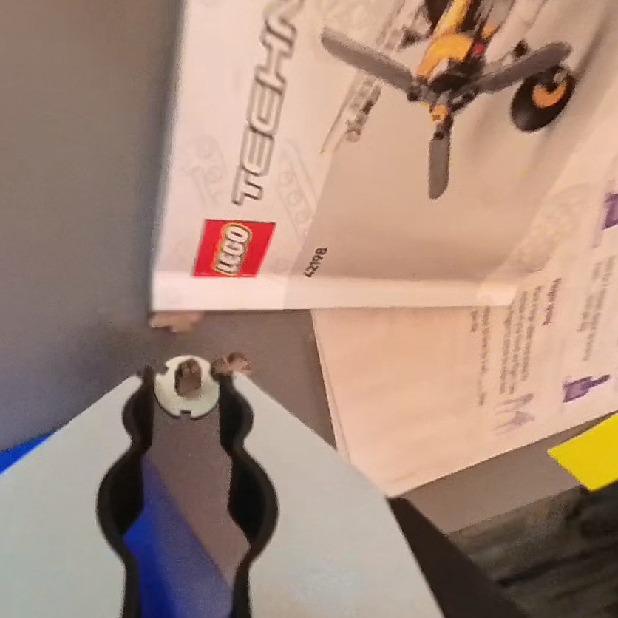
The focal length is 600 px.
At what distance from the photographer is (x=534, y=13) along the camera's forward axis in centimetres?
16.8

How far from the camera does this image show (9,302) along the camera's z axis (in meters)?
0.164

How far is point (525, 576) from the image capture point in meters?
2.565

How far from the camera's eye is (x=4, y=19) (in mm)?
128

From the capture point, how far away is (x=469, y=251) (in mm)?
205

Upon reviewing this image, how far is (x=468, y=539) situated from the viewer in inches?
85.92
